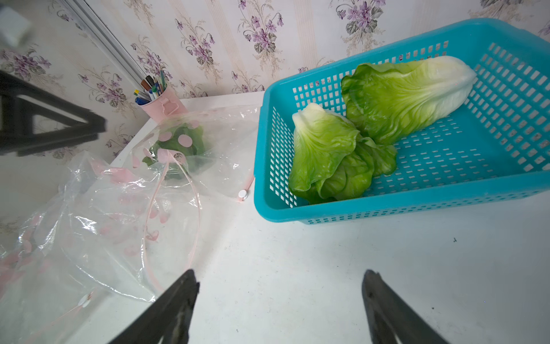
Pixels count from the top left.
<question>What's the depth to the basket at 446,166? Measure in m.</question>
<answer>Looks like 0.280 meters.</answer>
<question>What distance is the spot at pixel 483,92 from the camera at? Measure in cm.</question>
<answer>Roughly 28.7 centimeters from the viewpoint.</answer>
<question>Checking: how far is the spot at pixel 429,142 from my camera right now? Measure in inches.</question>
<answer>12.2 inches or so.</answer>
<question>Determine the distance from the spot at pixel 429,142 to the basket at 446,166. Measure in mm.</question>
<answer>Looks like 48 millimeters.</answer>
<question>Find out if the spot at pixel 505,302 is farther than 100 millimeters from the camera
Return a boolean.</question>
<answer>True</answer>
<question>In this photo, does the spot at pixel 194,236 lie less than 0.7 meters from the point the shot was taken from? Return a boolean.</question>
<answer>True</answer>
